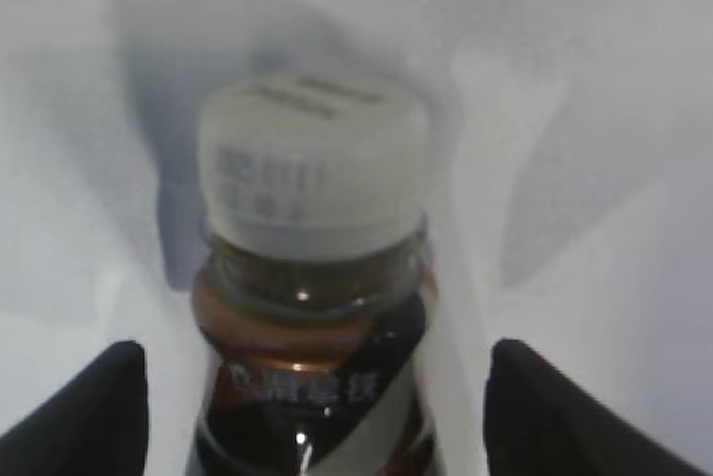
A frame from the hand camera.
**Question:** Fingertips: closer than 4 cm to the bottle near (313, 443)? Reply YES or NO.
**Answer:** YES

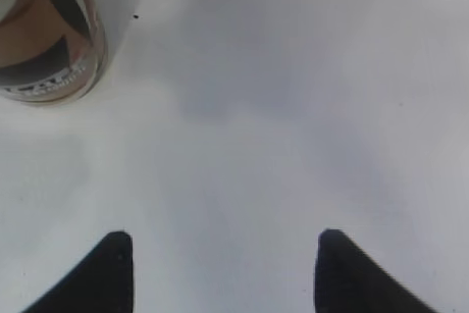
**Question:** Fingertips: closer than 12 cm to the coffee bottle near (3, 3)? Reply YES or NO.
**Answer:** YES

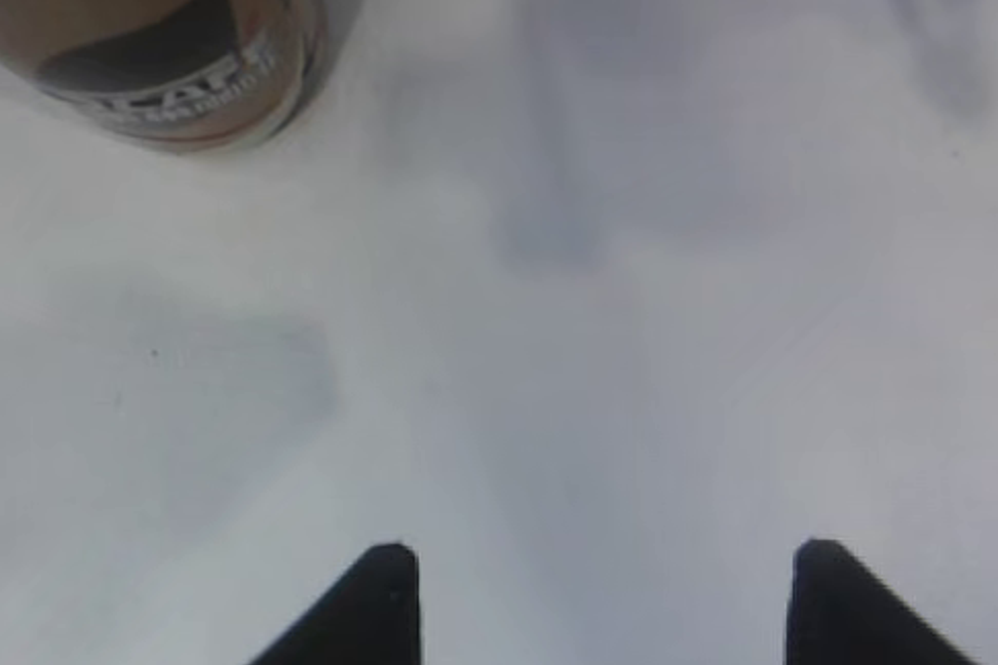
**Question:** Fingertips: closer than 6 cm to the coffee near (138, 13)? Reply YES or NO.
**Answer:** NO

